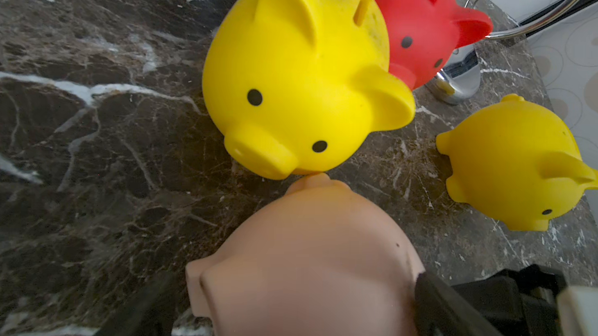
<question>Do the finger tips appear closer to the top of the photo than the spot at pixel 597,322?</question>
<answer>yes</answer>
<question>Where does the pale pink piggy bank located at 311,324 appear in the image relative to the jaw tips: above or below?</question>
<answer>below</answer>
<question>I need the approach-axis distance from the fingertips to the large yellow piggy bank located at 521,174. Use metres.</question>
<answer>0.134 metres</answer>
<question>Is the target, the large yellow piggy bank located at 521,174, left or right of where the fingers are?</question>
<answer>right</answer>
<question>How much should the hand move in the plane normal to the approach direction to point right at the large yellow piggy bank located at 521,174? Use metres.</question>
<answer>right 0.198 metres / down 0.050 metres</answer>
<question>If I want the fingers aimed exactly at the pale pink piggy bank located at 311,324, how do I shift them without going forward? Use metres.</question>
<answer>right 0.006 metres / down 0.002 metres</answer>
